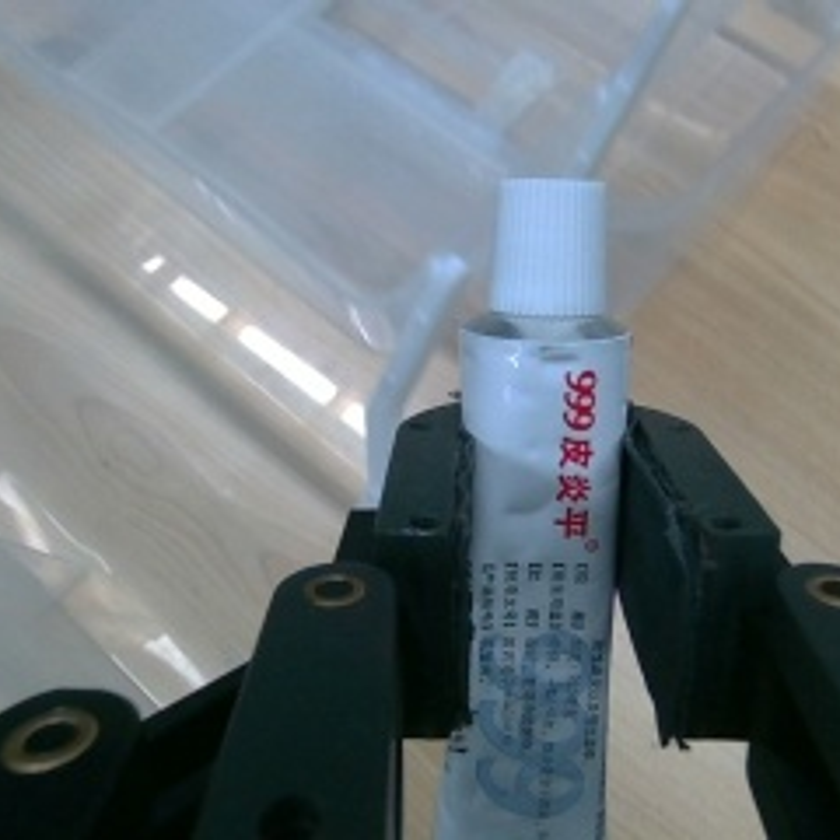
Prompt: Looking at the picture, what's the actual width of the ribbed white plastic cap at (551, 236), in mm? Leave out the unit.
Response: 14

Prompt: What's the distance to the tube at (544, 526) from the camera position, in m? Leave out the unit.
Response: 0.09

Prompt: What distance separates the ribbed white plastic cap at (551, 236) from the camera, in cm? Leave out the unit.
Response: 9

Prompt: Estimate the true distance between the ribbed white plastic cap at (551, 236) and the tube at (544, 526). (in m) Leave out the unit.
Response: 0.04

